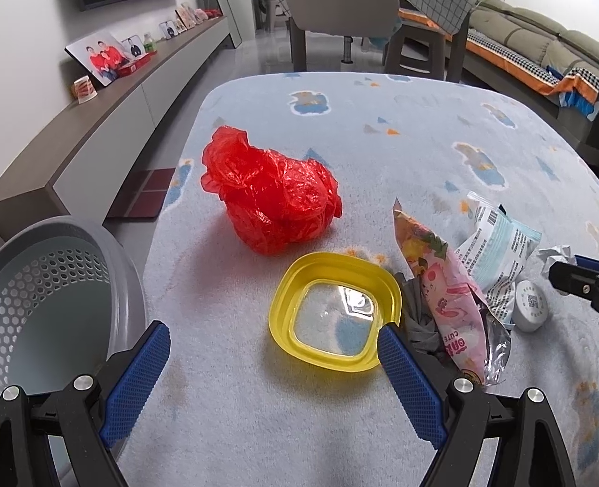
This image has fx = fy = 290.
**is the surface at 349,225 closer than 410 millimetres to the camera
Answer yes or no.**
yes

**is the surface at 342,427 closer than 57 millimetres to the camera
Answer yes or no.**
no

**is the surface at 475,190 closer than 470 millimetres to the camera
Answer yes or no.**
yes

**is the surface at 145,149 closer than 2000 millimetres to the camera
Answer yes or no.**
yes

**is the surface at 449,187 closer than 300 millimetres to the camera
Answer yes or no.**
yes

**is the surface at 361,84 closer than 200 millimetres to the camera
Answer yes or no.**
no

